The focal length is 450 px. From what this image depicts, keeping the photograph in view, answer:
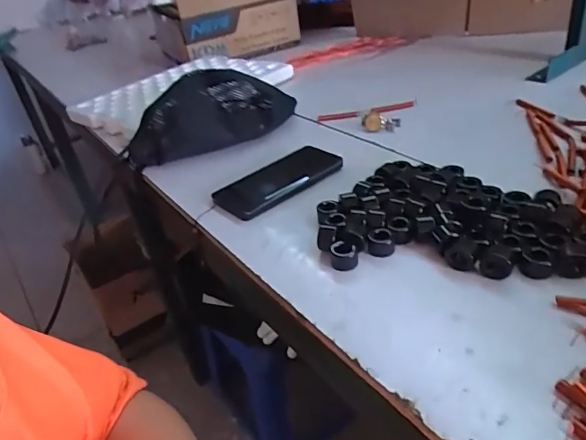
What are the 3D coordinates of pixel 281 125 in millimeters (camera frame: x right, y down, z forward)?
(-18, -151, 730)

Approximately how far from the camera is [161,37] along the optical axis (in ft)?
4.856

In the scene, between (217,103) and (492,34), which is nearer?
(217,103)

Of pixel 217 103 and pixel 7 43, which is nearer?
pixel 217 103

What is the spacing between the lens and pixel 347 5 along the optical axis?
4.639 ft

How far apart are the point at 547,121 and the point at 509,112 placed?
9.2cm

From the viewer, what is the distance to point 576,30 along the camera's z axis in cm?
74.7

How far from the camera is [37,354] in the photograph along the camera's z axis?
10.89 inches

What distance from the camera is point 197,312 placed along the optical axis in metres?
0.923

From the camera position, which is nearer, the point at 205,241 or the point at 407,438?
the point at 205,241

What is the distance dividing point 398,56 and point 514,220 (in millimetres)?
700

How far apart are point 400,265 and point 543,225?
0.135m

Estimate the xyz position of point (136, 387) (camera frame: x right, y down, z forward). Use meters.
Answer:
(-0.127, 0.136, 0.369)

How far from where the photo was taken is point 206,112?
0.710 m

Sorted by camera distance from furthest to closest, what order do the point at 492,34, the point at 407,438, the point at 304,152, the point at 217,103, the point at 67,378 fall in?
the point at 492,34 > the point at 407,438 > the point at 217,103 > the point at 304,152 > the point at 67,378

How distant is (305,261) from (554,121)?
42.4cm

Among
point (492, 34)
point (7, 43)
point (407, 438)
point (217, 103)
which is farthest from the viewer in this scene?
point (7, 43)

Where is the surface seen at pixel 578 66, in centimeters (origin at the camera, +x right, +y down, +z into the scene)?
(49.6, -26.6, 78.7)

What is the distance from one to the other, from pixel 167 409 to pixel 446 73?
83.5cm

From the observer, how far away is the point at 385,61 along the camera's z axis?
3.268 feet

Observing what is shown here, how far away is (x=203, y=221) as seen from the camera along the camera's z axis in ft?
1.782

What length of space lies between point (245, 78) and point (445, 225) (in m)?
0.477

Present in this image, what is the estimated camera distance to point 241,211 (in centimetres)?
53.9
